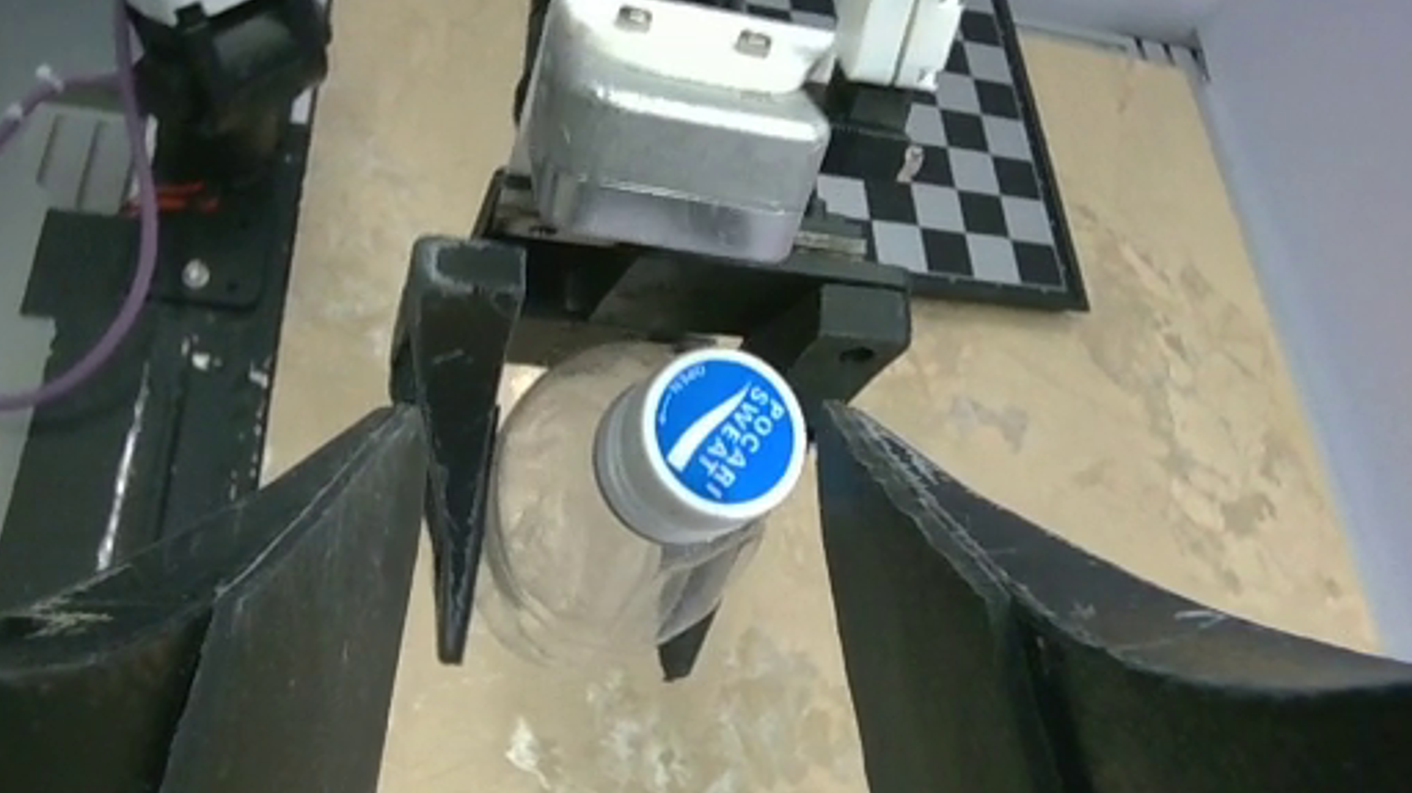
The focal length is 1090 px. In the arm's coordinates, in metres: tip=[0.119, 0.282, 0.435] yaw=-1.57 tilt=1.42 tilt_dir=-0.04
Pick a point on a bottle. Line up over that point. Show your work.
Bottle: at (648, 458)
Spot straight below the gripper: (383, 780)
Offset right in the picture ≈ 0.011 m
Offset up in the picture ≈ 0.006 m
Picture right, in the arm's axes = (cos(yaw), sin(yaw)) = (cos(-1.57), sin(-1.57)) = (0.001, -1.000)
Picture up, in the arm's axes = (-sin(yaw), cos(yaw)) = (1.000, 0.001)
Move = offset right · picture right + offset up · picture up = 0.011 · (0.001, -1.000) + 0.006 · (1.000, 0.001) = (0.006, -0.011) m
Goal = tip + move = (0.119, 0.282) + (0.006, -0.011) = (0.125, 0.271) m
Length of the move = √(0.006² + (-0.011)²) = 0.013 m
Lined up before moving (within 0.02 m)? 0.013 < 0.02, so yes
